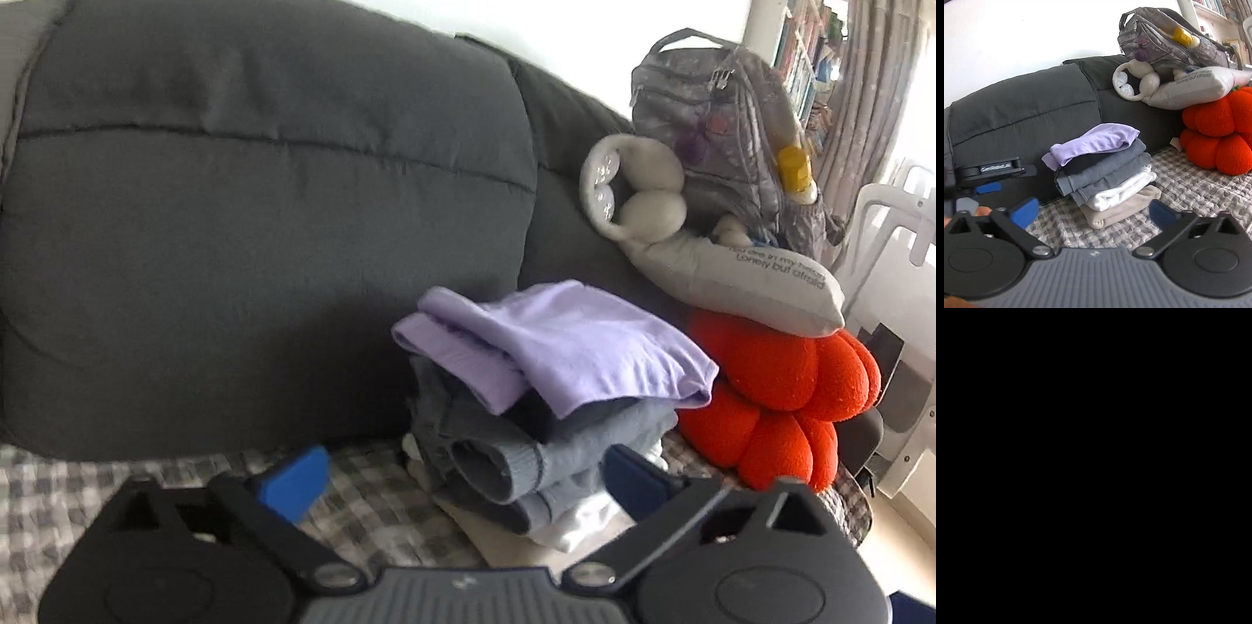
Need the farther of the lilac garment near 1097,142 and the white lettered pillow near 1199,88 from the camera. the white lettered pillow
What's the distance to the spot at 1020,142 from the camera position? 52.5 cm
Compute the depth of the spot at 1187,145 in camera coordinates. 55.8 cm
How long would a straight line from the spot at 1188,81 to the lilac garment near 1097,142 be? 35.8 cm
If you measured straight from the silvery backpack near 1163,42 to the checkered cover near 1210,194 with a ruler, what would you get? 48.9 cm
please estimate depth for the spot at 1188,81 46.1 cm
I'm wondering how far the white lettered pillow near 1199,88 is from the spot at 1187,145. 21.1 cm
In terms of depth, which comes first from the camera: the checkered cover near 1210,194 or the silvery backpack near 1163,42? the checkered cover
